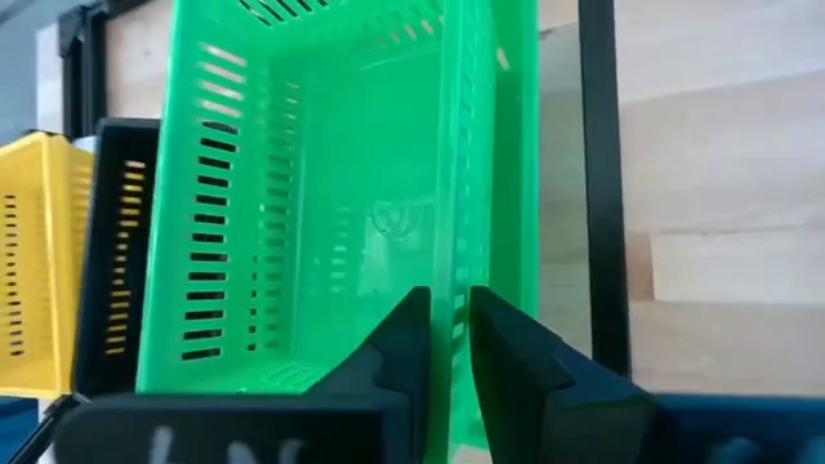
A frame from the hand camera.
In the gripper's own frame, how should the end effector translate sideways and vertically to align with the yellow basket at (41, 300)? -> 28.8 centimeters left, 10.2 centimeters down
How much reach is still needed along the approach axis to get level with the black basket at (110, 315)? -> about 10.7 centimeters
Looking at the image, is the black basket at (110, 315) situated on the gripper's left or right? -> left
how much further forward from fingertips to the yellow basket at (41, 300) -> about 17.3 centimeters
